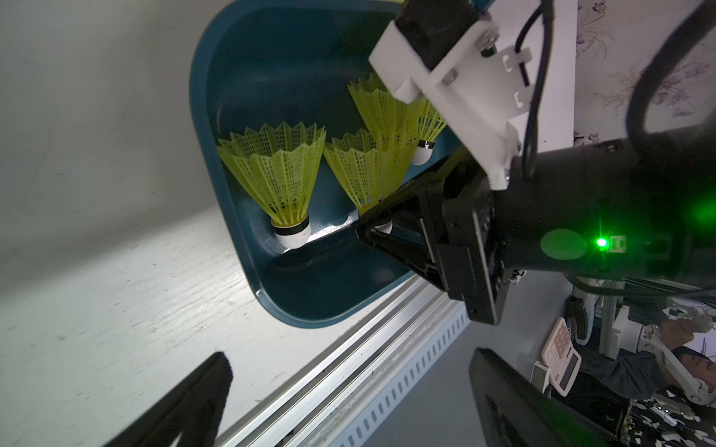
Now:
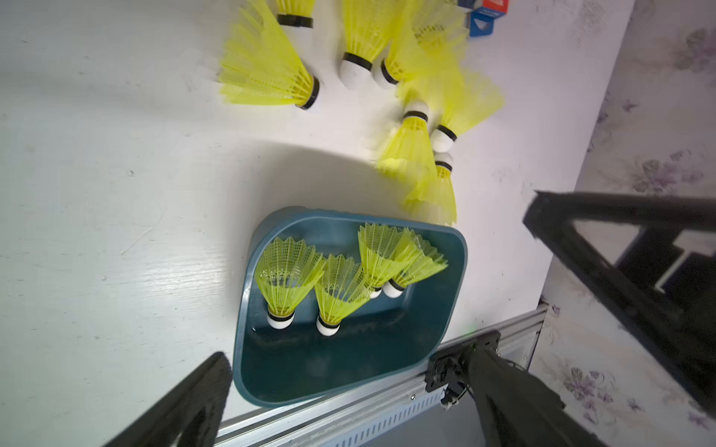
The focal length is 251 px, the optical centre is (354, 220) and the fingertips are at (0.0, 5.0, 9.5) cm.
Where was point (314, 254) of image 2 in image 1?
[305, 131]
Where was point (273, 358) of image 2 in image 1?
[309, 279]
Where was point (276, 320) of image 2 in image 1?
[290, 233]
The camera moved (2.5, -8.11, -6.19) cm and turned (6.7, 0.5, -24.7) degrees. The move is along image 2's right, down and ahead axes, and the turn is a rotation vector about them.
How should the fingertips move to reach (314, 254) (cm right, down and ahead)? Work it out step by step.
Match in image 1: (305, 131)
Lens distortion: small
Without the rotation = (305, 131) rotated by (-6.7, -0.5, 24.7) degrees = (339, 150)
Disparity in y = 150 - 254 = -104 px
Pixels from centre = 150 - 220 = -70 px
Depth = (focal length * move down - pixels from centre * move ahead) / disparity = (251 * (-8.11) - (-70) * (-6.19)) / (-104) = (-2035.61 - 433.3) / (-104) = -2468.91 / (-104) = 23.7 cm
Right of the camera = (x - centre x) * depth / focal length = (314 - 354) * 23.7 / 251 = -3.8 cm
Down from the camera = (y - centre y) * depth / focal length = (254 - 220) * 23.7 / 251 = 3.2 cm
From the fingertips = (right, down, depth) - fingertips = (-3.8, 3.2, 23.7) - (0.0, 5.0, 9.5) = (-3.8, -1.8, 14.2) cm
Between the fingers? no
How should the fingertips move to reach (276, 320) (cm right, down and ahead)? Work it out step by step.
Match in image 1: (290, 233)
Lens distortion: small
Without the rotation = (290, 233) rotated by (-6.7, -0.5, 24.7) degrees = (281, 233)
Disparity in y = 233 - 320 = -87 px
Pixels from centre = 233 - 220 = 13 px
Depth = (focal length * move down - pixels from centre * move ahead) / disparity = (251 * (-8.11) - 13 * (-6.19)) / (-87) = (-2035.61 - (-80.47)) / (-87) = -1955.14 / (-87) = 22.5 cm
Right of the camera: about -7.0 cm
Down from the camera: about 8.4 cm
From the fingertips = (right, down, depth) - fingertips = (-7.0, 8.4, 22.5) - (0.0, 5.0, 9.5) = (-7.0, 3.4, 13.0) cm
Between the fingers? no
